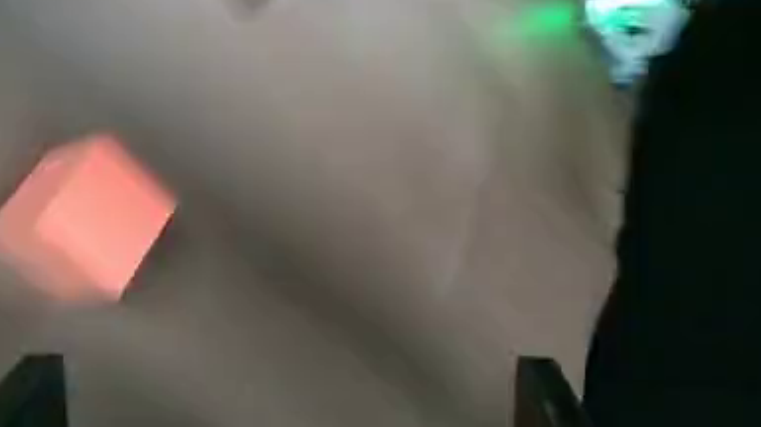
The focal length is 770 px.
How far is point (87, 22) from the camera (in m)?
0.49
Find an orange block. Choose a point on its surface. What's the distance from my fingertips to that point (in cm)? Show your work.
Where the fingertips would meet: at (294, 370), depth: about 15.6 cm
Orange block: at (80, 228), depth: about 39.1 cm
Forward = object depth - fingertip depth = 39.1 - 15.6 = 23.5 cm
Right of the fingertips: about -12.2 cm
Down from the fingertips: about 0.4 cm
Straight-line distance = sqrt(forward^2 + right^2 + down^2) = sqrt(23.5^2 + (-12.2)^2 + 0.4^2) = 26.5 cm
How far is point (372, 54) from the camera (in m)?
0.71
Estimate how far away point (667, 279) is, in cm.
95.3
